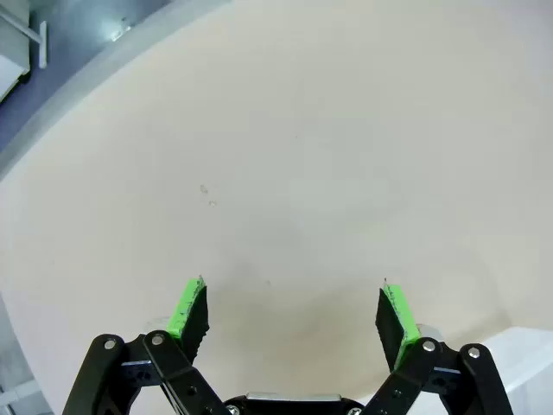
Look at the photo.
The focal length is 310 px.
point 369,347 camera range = 23 centimetres
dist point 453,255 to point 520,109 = 16 centimetres
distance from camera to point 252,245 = 25 centimetres
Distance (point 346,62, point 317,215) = 14 centimetres
